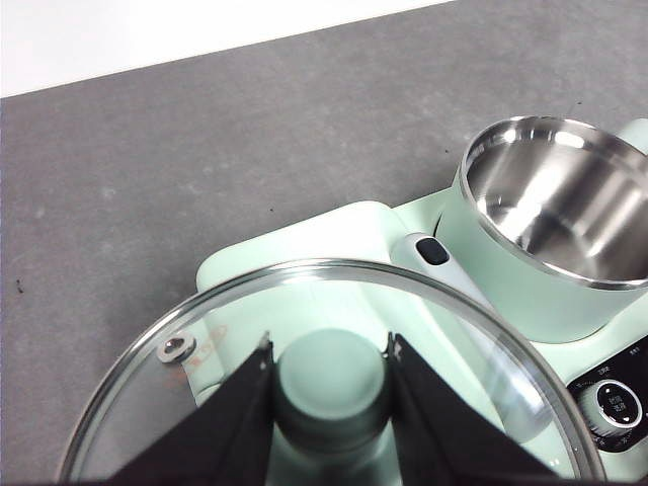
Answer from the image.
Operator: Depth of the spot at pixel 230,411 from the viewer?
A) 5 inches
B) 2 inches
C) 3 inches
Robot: C) 3 inches
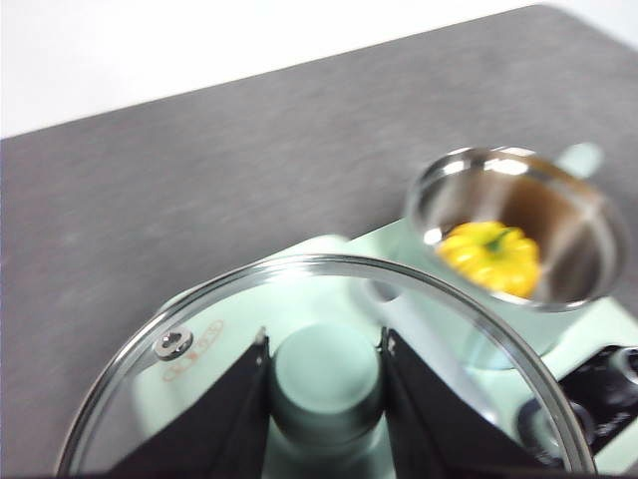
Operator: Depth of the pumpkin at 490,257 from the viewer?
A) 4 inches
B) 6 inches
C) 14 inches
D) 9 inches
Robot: C) 14 inches
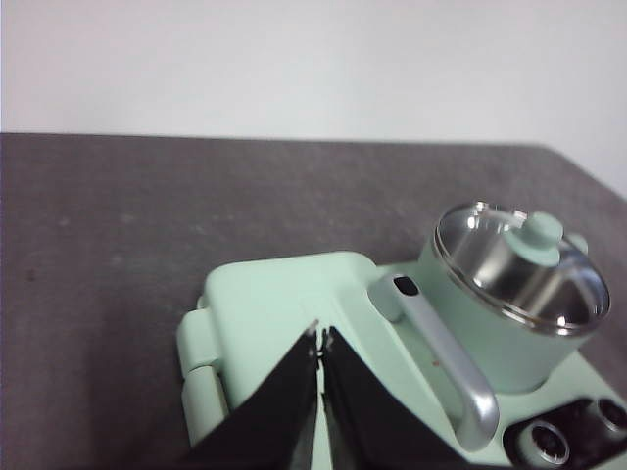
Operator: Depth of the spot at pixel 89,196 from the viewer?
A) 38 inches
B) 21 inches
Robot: B) 21 inches
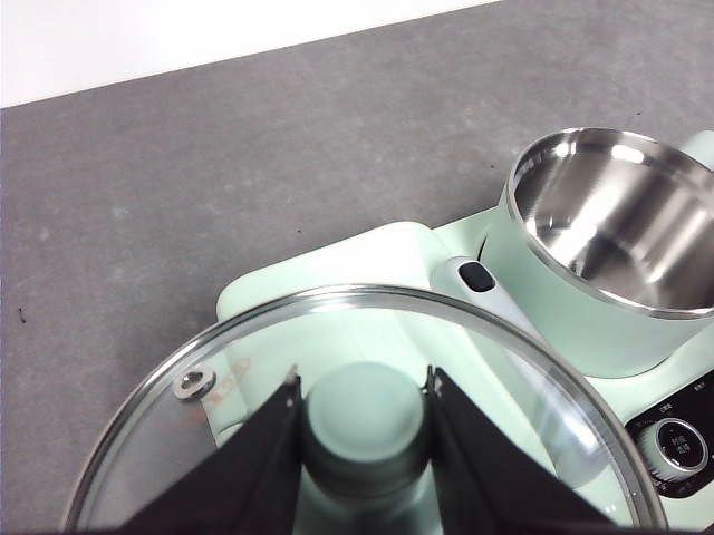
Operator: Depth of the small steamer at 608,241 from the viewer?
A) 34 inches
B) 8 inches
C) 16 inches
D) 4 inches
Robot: C) 16 inches
